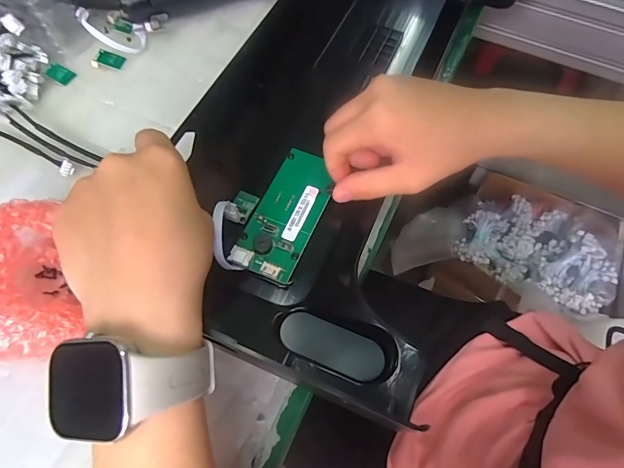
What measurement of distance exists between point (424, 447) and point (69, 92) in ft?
1.502

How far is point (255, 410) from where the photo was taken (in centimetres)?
25.6

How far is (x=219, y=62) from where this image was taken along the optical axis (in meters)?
0.402

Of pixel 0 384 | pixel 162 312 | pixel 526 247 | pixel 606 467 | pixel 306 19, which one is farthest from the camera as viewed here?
pixel 526 247

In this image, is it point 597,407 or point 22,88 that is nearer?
point 597,407

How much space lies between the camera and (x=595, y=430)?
25.3 centimetres

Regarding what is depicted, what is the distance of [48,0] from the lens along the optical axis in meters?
0.375

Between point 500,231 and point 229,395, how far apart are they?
2.712 feet

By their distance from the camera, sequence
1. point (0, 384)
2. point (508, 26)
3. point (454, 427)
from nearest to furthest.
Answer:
point (0, 384), point (454, 427), point (508, 26)

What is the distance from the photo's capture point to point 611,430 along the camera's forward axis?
0.799 ft

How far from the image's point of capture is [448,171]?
10.90 inches

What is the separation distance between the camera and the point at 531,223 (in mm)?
952

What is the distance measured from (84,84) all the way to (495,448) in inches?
18.85

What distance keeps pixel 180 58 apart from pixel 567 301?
2.795 feet

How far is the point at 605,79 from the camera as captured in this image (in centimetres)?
51.6

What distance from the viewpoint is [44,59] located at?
0.384 m

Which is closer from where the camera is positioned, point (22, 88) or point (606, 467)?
point (606, 467)

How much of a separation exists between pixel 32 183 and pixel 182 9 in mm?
222

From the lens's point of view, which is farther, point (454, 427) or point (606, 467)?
point (454, 427)

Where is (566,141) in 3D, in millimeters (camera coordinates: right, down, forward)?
(173, -63, 281)

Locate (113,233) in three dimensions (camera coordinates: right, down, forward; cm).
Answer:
(-9.3, 0.0, 19.6)

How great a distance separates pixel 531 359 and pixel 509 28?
15.89 inches

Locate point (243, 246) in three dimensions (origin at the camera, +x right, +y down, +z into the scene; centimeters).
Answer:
(-4.9, 0.9, 29.8)
